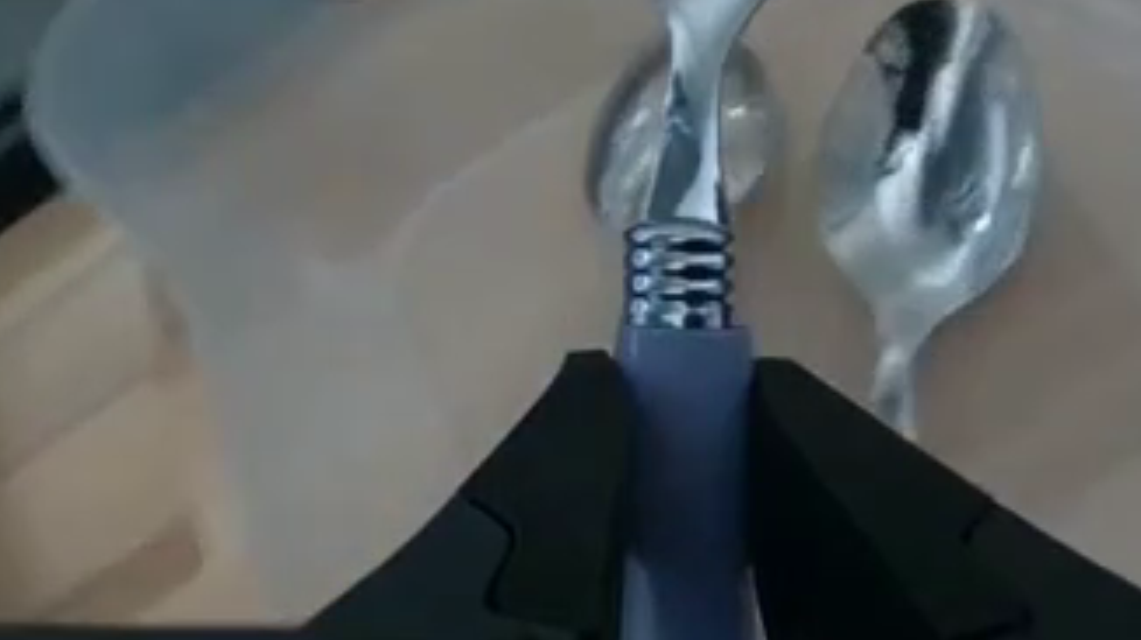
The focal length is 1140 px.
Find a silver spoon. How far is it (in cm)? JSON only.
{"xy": [932, 152], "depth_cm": 17.5}
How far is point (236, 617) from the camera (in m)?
0.206
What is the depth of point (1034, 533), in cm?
7.1
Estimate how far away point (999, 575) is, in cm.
6.5
